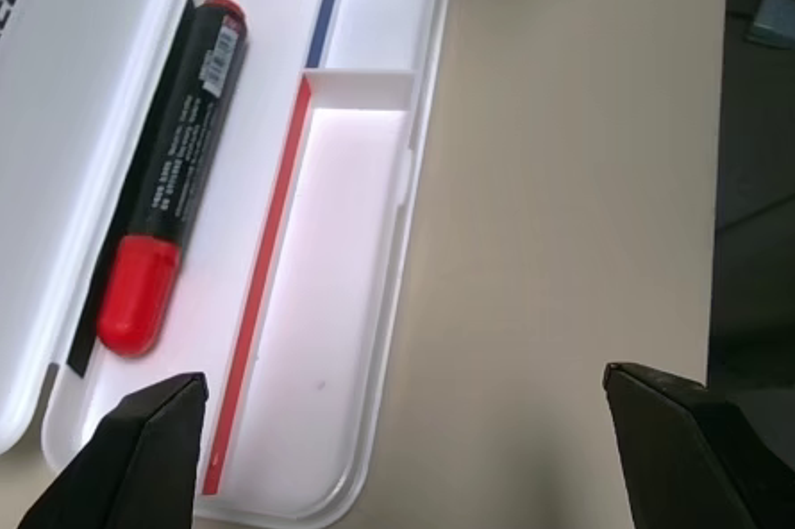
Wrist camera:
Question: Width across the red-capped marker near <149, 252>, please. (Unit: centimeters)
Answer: It's about 1.6cm across.

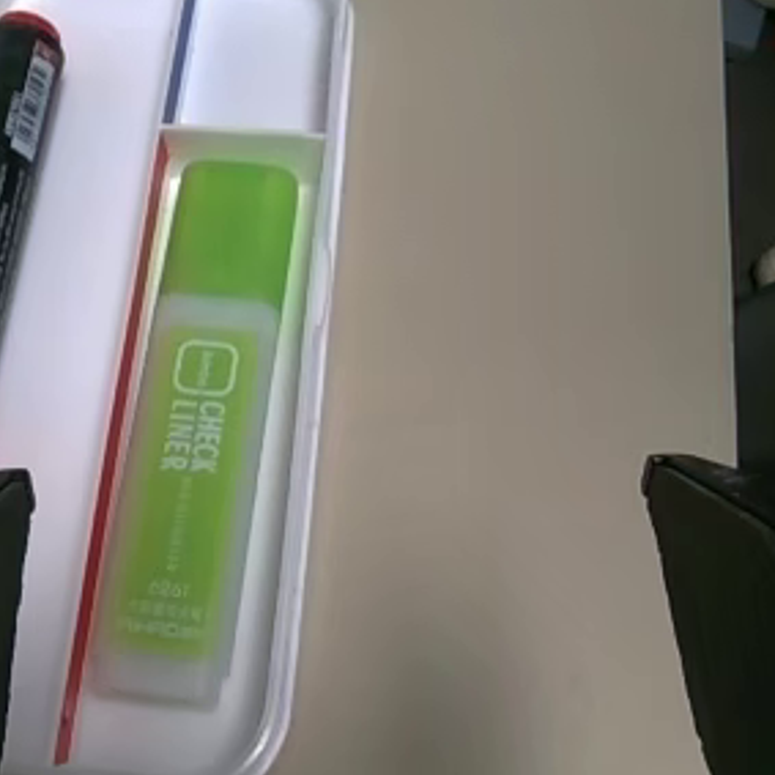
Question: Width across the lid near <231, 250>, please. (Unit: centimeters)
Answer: It's about 2.5cm across.

